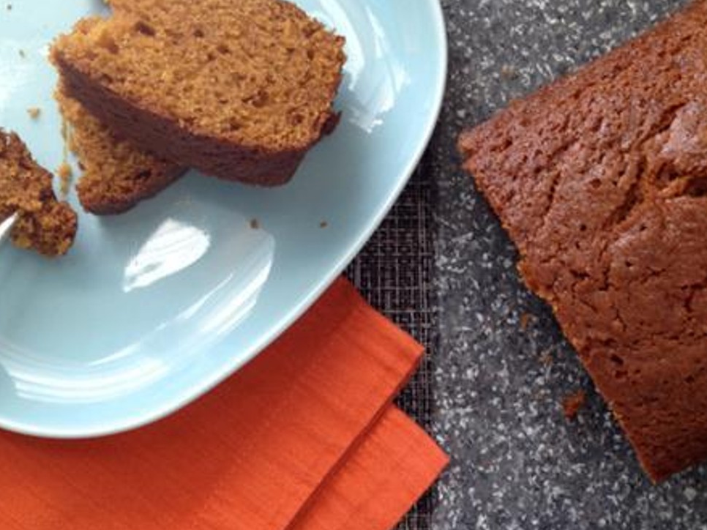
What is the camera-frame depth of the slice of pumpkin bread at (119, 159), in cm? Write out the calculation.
Edge pixels: (57, 86), (184, 174)
Physical span across the view ~ 4.2 cm
Apparent span = sqrt((184 - 57)**2 + (174 - 86)**2) = 155 px
Focal length ~ 1150 px
Distance = focal length * physical span / apparent span = 1150 * 4.2 / 155 = 31.2 cm
